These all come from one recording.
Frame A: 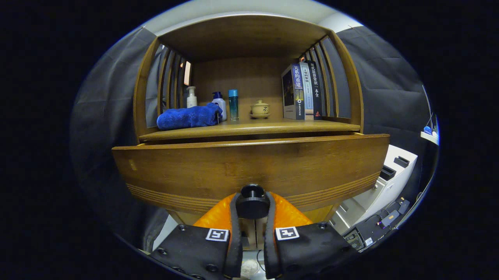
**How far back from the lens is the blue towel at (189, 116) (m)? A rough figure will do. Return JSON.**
{"answer_m": 0.29}

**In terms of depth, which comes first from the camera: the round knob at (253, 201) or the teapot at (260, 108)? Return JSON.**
{"answer": "round knob"}

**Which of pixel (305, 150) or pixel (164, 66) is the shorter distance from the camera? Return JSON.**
{"answer": "pixel (305, 150)"}

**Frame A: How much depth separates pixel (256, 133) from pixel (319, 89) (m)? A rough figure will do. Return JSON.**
{"answer_m": 0.15}

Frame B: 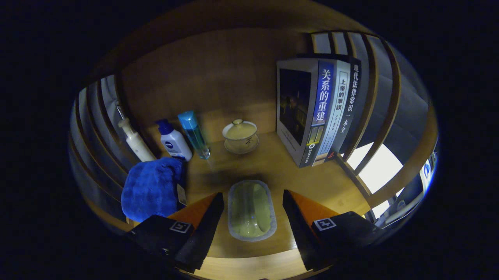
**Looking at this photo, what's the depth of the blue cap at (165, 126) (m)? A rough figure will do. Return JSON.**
{"answer_m": 0.24}

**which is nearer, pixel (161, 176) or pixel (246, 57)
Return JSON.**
{"answer": "pixel (161, 176)"}

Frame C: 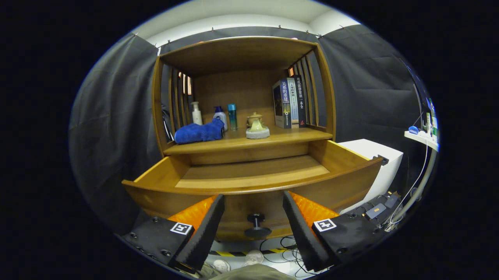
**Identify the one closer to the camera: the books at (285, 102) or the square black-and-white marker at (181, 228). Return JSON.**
{"answer": "square black-and-white marker"}

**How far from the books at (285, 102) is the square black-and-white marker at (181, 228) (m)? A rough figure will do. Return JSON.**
{"answer_m": 0.56}

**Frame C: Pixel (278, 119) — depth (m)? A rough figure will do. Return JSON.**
{"answer_m": 0.62}

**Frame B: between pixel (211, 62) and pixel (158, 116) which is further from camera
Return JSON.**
{"answer": "pixel (158, 116)"}

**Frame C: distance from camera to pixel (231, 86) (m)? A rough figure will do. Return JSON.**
{"answer_m": 0.63}

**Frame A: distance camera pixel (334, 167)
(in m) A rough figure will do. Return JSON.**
{"answer_m": 0.15}

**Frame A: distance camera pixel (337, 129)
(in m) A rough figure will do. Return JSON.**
{"answer_m": 0.24}

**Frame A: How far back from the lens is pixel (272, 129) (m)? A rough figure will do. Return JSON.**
{"answer_m": 0.23}

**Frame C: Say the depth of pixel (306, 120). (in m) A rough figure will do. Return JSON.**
{"answer_m": 0.53}

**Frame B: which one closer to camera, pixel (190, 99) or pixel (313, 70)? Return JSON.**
{"answer": "pixel (313, 70)"}

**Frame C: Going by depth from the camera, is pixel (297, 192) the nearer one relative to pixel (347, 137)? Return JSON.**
{"answer": true}

